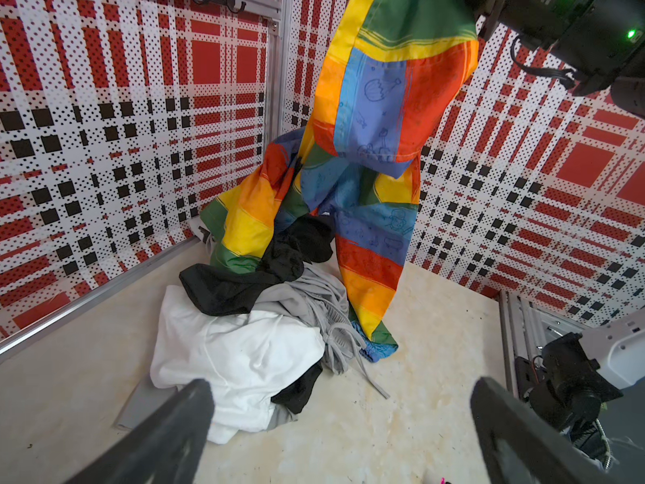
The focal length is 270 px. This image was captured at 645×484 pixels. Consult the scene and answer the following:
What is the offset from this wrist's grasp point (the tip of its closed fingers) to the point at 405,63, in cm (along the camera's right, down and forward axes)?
(7.9, -22.0, 17.3)

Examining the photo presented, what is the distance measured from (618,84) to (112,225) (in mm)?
734

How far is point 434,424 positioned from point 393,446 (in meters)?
0.081

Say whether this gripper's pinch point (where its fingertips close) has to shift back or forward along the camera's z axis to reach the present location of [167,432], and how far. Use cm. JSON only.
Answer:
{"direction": "back", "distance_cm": 1.8}

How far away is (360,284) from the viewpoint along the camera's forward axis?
47.9 centimetres

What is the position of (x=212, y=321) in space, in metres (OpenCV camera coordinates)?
(-0.158, 0.107, 0.408)

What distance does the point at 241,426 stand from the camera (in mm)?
356

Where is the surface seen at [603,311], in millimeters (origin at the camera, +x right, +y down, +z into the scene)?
(681, 157, 608)

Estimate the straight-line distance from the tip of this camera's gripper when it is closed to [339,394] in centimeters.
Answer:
38.2

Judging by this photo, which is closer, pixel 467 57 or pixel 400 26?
pixel 467 57

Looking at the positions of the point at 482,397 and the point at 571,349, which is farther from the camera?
the point at 571,349

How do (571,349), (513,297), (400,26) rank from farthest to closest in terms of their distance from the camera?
(513,297) → (571,349) → (400,26)

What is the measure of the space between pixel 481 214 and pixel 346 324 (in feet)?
1.429

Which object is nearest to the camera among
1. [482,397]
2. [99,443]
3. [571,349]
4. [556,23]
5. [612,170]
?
[482,397]

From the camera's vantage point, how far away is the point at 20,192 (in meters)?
0.406

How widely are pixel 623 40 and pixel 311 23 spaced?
1.996 feet

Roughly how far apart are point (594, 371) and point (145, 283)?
2.440ft

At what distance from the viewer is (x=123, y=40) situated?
0.427 m

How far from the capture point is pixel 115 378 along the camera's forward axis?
1.343ft

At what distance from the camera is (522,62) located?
19.41 inches

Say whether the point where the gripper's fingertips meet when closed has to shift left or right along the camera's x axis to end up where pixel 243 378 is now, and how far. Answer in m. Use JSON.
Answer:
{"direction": "left", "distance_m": 0.111}

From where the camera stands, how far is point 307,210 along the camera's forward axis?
44.4 centimetres

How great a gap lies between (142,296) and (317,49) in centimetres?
63.1

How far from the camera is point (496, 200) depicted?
61.2 cm

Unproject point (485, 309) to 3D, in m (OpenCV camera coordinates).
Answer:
(0.404, 0.156, 0.641)

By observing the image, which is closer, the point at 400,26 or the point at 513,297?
the point at 400,26

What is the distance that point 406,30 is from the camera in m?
0.263
